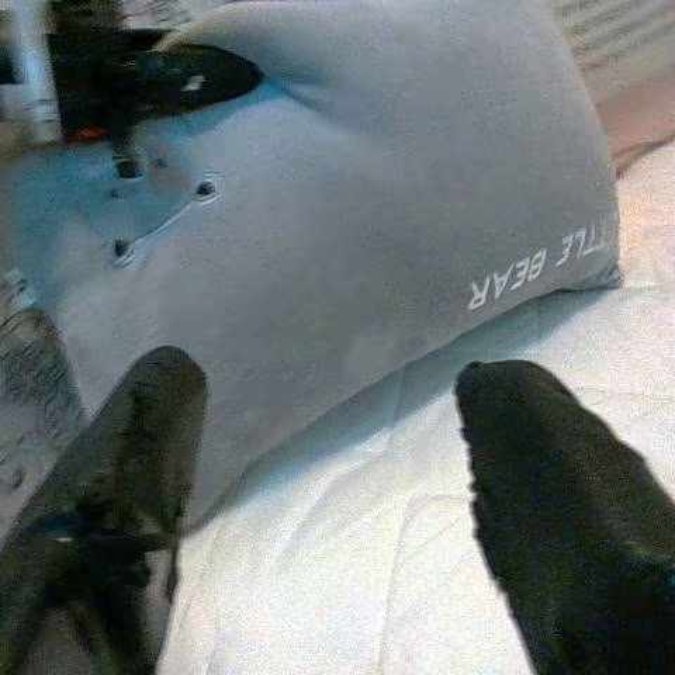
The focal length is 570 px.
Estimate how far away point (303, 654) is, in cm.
27.1
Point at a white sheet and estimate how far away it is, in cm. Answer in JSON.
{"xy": [338, 563], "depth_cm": 29.9}
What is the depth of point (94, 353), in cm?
30.6
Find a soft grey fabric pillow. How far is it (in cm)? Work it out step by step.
Location: (412, 182)
Edge pixels: (65, 340), (572, 59)
Size in pixels = √((572 - 65)² + (340 - 59)²) = 580 px
Physical size ≈ 35.2 cm
Depth = focal length × physical size / size in pixels = 570 × 35.2 / 580 = 34.6 cm
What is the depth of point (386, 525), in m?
0.311
